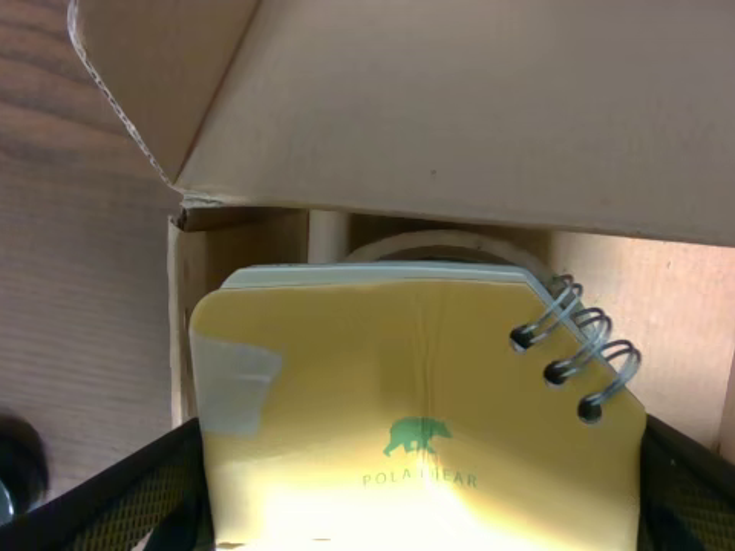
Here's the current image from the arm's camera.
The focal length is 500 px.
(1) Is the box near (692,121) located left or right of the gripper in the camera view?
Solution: Right
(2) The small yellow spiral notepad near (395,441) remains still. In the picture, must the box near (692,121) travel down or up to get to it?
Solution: Down
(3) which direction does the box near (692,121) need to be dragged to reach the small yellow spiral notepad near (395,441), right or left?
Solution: Left
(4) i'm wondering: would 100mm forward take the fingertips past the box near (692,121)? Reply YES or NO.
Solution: YES
